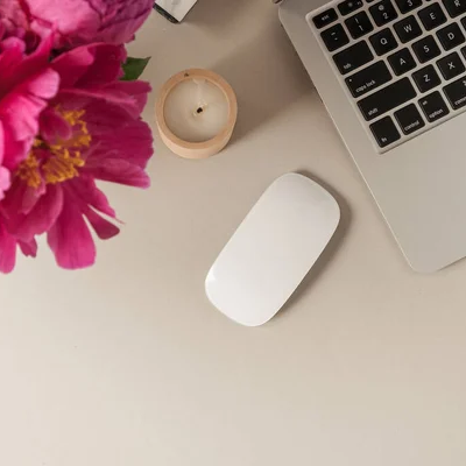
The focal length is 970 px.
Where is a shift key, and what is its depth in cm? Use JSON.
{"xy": [387, 99], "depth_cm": 67.5}
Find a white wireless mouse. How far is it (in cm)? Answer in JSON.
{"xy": [273, 249], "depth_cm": 69.6}
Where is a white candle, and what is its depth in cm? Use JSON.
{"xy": [196, 113], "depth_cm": 69.1}
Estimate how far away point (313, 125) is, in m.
0.712
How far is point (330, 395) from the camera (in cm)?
70.7
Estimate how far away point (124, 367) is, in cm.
71.2
